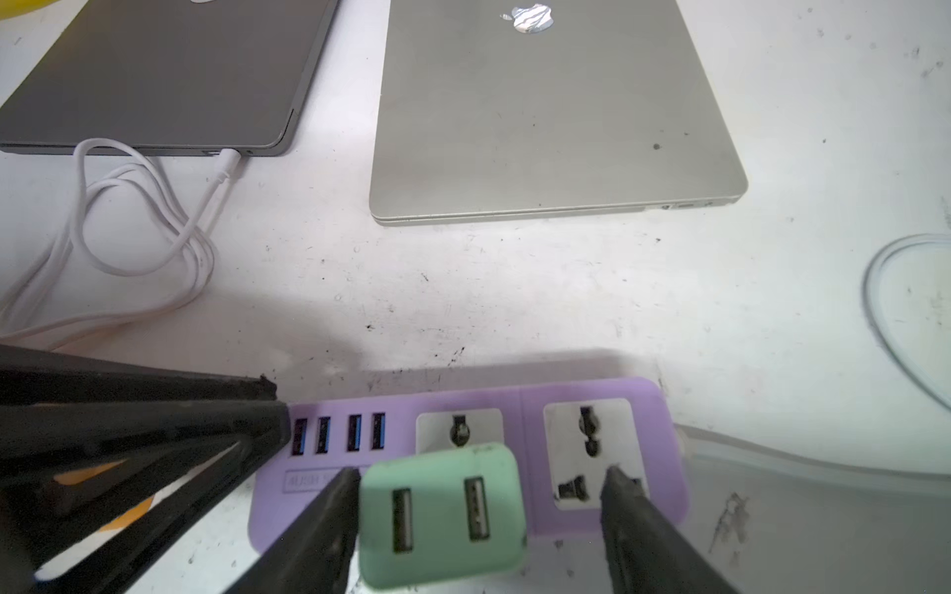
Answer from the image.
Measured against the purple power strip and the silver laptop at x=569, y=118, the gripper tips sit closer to the purple power strip.
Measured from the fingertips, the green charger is 21 mm away.
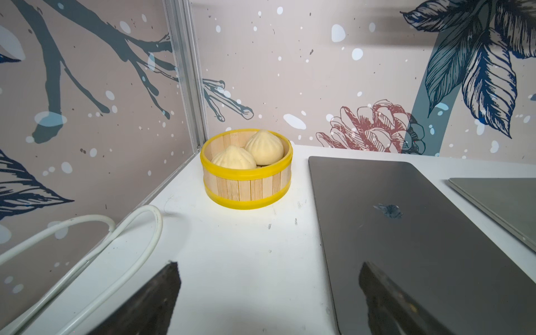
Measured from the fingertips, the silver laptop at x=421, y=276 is 202 mm away.
